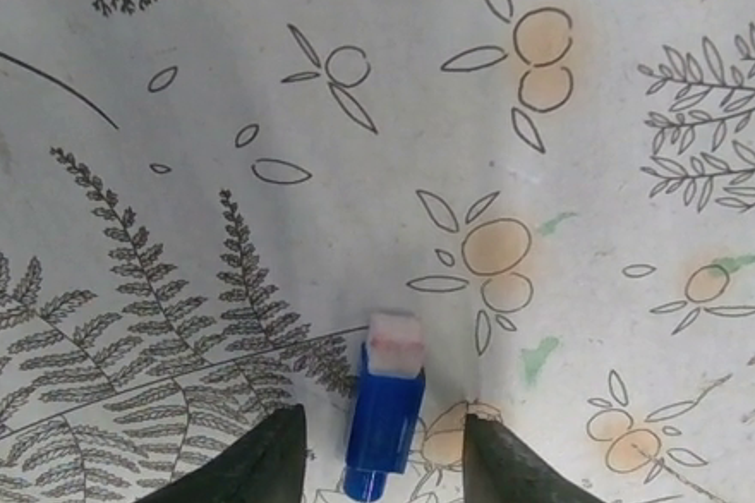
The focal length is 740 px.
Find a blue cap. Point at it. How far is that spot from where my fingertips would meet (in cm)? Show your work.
Where the fingertips would meet: pixel (377, 435), depth ≈ 14.9 cm
Blue cap: pixel (392, 395), depth ≈ 14.2 cm
Ahead = object depth − fingertip depth = 14.2 − 14.9 = -0.7 cm
Right of the fingertips ≈ 0.3 cm
Down from the fingertips ≈ -0.9 cm
Distance = √(ahead² + right² + down²) = √((-0.7)² + 0.3² + (-0.9)²) = 1.2 cm
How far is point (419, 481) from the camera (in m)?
0.165
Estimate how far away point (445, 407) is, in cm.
15.5
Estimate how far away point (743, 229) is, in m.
0.137
